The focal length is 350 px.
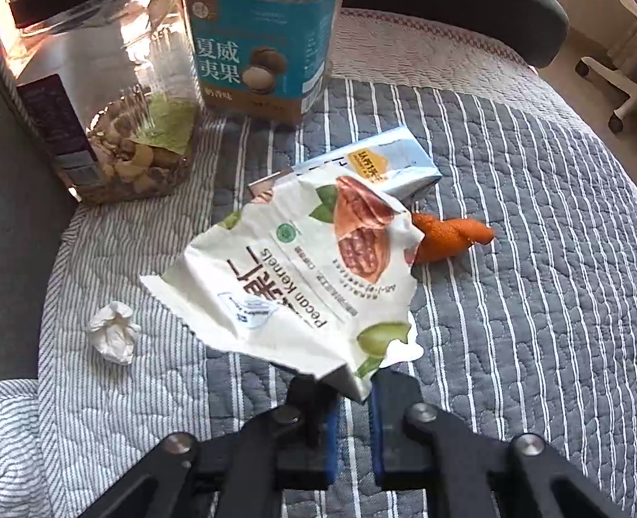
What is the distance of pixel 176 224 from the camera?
21.9cm

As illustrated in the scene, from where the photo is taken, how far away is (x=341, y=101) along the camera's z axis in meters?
0.28

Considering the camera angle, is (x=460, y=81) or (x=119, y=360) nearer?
(x=119, y=360)

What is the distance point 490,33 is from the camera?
14.26 inches

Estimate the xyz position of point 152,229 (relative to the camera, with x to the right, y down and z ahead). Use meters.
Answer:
(-0.112, -0.019, 0.215)

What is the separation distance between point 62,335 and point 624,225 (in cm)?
53.6

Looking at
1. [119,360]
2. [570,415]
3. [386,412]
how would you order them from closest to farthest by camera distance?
[386,412]
[119,360]
[570,415]

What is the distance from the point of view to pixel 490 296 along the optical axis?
23.5 cm

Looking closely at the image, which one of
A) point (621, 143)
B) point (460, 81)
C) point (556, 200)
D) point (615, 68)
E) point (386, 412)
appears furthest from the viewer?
point (615, 68)

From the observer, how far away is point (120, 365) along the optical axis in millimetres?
181

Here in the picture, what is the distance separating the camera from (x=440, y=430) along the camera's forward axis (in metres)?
0.07

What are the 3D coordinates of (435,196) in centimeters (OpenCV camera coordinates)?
(9.0, -4.8, 25.7)

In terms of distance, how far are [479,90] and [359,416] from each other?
1.075 feet

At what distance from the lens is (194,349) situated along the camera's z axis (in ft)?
0.63

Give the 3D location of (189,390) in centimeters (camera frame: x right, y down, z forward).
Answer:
(-7.6, 7.5, 18.3)

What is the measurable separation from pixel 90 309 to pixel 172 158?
0.367 feet

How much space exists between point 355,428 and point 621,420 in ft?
0.85

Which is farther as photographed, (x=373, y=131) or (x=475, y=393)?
(x=373, y=131)

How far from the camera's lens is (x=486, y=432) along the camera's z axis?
19.4 cm

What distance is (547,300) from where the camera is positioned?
0.24 metres

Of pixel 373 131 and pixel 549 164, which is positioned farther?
pixel 549 164

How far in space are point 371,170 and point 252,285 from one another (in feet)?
0.45

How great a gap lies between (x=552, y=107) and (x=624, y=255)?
7.95 inches
